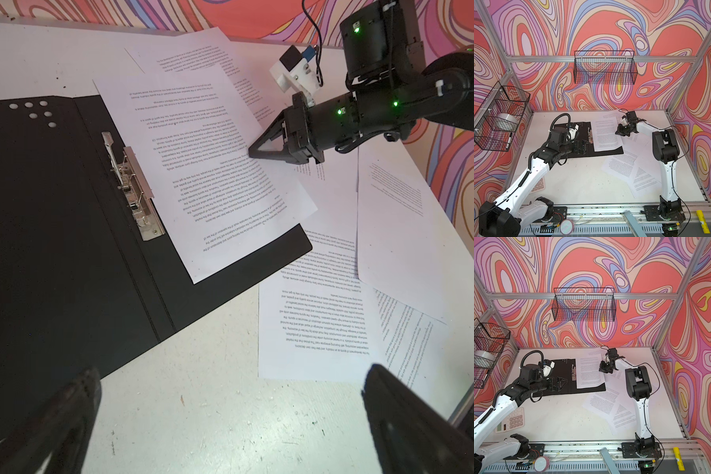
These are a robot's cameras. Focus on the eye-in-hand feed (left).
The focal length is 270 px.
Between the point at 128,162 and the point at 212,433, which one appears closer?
the point at 212,433

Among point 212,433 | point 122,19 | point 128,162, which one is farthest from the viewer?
point 122,19

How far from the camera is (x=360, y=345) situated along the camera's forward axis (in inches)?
15.16

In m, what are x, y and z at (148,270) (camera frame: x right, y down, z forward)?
(-0.101, 0.035, 0.299)

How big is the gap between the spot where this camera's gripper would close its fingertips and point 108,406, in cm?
21.4

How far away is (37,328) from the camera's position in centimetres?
23.9

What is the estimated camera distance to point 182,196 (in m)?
0.35

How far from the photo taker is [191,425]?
268mm

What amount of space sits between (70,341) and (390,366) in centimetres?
41.6

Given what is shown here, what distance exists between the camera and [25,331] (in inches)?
9.22

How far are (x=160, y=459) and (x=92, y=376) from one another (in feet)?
0.70

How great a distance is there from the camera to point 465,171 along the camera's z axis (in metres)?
0.60

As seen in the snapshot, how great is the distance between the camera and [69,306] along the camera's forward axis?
0.26 m

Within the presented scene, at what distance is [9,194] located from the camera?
26.6 centimetres

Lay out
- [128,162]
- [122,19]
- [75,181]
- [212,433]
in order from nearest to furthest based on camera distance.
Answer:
1. [212,433]
2. [75,181]
3. [128,162]
4. [122,19]

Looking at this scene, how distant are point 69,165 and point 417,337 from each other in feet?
1.81

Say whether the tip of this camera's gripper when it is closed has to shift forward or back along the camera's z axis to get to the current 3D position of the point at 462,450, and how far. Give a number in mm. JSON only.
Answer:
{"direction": "back", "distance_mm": 35}

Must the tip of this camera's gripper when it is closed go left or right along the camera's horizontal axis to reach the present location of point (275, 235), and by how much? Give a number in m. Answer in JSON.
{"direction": "right", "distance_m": 0.060}

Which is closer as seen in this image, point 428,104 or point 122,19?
point 428,104

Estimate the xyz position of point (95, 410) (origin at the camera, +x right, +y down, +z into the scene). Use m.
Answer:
(-0.051, 0.057, 0.094)

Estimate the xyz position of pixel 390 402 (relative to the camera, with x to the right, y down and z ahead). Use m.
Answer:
(0.044, 0.044, 0.078)

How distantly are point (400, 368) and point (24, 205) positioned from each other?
0.52 metres

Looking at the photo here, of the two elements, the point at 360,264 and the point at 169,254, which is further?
the point at 360,264

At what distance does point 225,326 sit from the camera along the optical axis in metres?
0.32

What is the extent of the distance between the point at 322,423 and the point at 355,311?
152 millimetres

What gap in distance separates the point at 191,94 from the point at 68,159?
216 millimetres

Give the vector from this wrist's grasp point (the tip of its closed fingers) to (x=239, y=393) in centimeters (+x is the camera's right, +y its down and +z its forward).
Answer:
(0.6, 11.3, 20.1)
